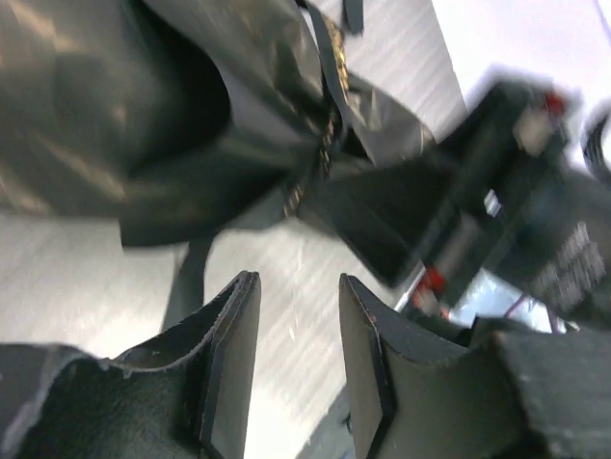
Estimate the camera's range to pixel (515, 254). 0.145 m.
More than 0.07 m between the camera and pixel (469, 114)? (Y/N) Y.
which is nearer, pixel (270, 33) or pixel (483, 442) Pixel (483, 442).
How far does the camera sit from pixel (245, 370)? 0.107 m.
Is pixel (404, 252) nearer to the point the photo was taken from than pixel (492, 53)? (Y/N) Y.
